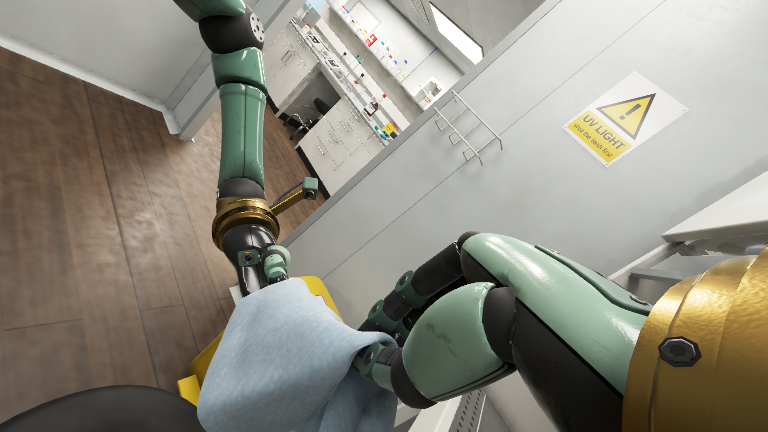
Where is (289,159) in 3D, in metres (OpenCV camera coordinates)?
(-0.979, -0.585, 2.940)

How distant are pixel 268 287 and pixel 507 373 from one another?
0.147m

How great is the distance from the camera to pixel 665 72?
2.648 feet

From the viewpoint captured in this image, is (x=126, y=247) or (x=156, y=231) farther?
(x=156, y=231)

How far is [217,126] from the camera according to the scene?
224.9 centimetres

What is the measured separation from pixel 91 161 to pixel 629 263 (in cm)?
204.1

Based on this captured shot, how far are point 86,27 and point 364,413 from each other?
2151 mm

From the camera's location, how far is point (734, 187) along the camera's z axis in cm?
71.9

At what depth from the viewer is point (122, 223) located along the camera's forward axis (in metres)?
1.169

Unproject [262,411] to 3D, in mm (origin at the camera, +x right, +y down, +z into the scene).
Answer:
(-55, 89, 129)

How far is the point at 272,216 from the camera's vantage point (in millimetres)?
314

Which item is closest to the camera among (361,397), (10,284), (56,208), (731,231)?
(361,397)

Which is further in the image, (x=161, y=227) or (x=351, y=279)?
(x=161, y=227)

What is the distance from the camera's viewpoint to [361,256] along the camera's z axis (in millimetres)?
1137

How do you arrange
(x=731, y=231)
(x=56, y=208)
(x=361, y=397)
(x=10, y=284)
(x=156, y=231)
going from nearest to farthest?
(x=361, y=397) → (x=731, y=231) → (x=10, y=284) → (x=56, y=208) → (x=156, y=231)

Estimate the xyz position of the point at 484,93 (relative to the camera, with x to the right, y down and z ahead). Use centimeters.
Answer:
(35.9, -43.8, 101.5)

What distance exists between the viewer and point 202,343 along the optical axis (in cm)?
111.0

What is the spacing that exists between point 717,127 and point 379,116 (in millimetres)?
3118

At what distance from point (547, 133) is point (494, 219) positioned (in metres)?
0.321

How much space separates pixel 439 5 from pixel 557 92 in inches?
156.96

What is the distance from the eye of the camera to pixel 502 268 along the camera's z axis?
81mm

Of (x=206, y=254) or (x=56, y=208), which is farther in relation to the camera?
(x=206, y=254)

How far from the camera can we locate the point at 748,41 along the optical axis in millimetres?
743
